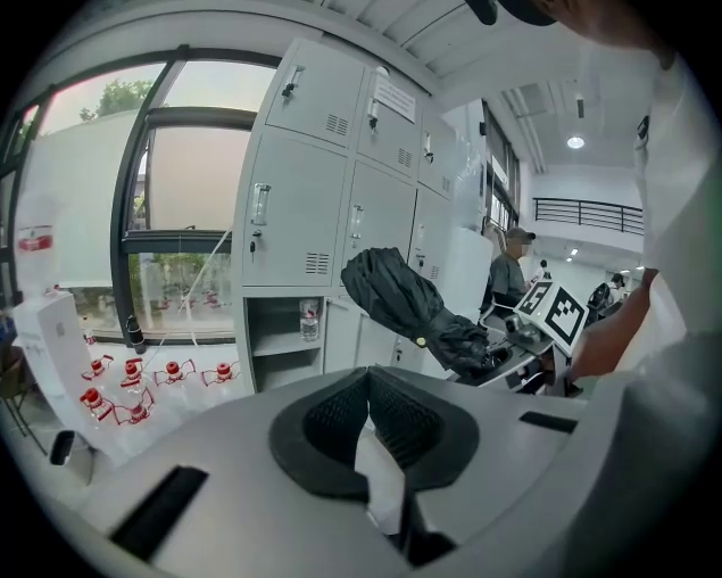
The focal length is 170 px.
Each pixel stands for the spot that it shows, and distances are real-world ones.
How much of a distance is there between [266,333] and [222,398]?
0.398m

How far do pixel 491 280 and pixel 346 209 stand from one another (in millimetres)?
1296

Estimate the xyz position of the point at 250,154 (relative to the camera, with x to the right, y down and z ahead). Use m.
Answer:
(-0.296, -0.360, 0.339)

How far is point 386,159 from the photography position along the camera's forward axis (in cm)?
54.2

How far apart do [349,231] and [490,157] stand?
3760 millimetres

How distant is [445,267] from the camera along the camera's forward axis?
871mm

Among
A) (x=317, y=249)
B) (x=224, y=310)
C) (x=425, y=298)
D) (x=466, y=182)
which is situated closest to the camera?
(x=425, y=298)

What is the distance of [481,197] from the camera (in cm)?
175.3

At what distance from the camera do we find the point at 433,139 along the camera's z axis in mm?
630

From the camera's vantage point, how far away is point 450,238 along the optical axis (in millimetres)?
844

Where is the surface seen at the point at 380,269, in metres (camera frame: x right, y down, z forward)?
(0.024, -0.025, 0.213)

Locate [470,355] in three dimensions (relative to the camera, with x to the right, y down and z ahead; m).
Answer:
(0.132, 0.081, 0.180)

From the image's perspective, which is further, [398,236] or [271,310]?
[271,310]

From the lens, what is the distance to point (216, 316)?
1177 millimetres

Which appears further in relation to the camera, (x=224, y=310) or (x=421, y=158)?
(x=224, y=310)

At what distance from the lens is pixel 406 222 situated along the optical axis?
65.9cm

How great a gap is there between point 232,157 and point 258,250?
3.216 feet

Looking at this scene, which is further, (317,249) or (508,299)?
(508,299)

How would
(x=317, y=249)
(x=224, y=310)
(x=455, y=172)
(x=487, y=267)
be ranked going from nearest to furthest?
(x=317, y=249)
(x=455, y=172)
(x=487, y=267)
(x=224, y=310)

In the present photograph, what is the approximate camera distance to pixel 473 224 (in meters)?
1.056

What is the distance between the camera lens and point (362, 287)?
0.222m

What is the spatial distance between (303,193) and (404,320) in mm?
448

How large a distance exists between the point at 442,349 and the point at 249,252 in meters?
0.489
